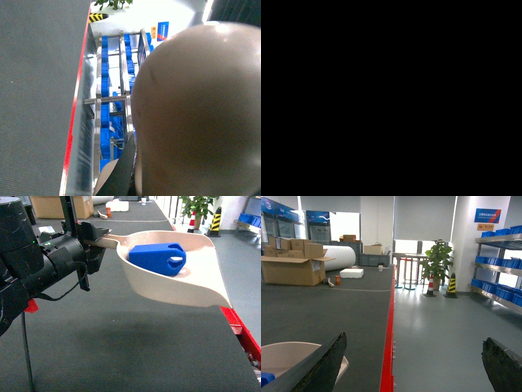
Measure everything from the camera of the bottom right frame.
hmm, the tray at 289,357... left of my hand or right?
left

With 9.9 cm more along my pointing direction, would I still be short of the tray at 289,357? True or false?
true

